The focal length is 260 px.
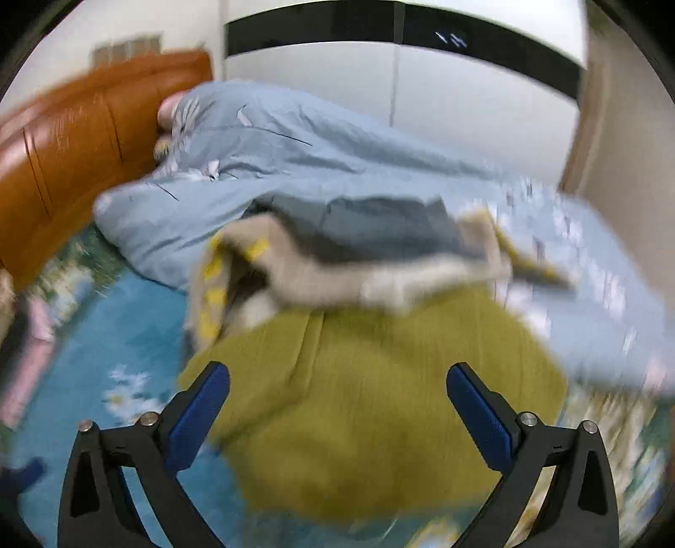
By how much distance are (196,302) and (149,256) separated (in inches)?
9.97

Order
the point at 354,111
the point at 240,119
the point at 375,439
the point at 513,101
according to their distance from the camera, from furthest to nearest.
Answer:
the point at 513,101, the point at 354,111, the point at 240,119, the point at 375,439

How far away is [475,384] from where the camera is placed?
0.083 m

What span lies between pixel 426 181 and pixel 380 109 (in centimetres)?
77.2

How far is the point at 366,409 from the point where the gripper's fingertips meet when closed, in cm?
5.4

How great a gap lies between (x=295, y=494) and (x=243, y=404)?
8.0cm

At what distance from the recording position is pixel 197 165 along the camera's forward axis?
61.0cm

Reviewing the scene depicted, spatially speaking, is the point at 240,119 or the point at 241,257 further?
the point at 240,119

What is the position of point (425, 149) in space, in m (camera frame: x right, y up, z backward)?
(0.274, 0.433, -0.688)

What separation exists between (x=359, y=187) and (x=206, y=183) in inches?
12.81

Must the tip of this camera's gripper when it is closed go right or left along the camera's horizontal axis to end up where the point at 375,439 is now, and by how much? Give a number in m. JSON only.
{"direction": "right", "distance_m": 0.023}

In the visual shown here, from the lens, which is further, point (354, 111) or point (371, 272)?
point (354, 111)

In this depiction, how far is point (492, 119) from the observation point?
907mm

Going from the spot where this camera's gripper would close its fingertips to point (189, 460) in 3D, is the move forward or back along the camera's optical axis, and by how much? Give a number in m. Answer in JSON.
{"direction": "back", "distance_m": 0.069}

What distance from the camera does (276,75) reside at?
1026 mm

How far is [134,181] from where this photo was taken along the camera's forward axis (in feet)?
2.523

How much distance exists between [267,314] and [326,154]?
574 mm

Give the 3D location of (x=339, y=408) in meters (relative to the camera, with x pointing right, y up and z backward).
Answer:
(0.002, -0.082, -0.163)

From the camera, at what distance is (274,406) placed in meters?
0.175

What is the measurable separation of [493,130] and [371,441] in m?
1.426

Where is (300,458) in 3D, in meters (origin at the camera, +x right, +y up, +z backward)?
(-0.025, -0.117, -0.148)

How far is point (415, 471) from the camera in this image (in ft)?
0.409

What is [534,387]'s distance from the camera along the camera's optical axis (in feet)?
0.427

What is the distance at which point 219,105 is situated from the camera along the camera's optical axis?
1.872 feet

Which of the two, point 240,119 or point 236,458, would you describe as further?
point 240,119

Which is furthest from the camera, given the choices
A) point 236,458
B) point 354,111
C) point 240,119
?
point 354,111

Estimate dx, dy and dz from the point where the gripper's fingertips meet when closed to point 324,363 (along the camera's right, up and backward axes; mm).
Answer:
(-10, -19, -57)
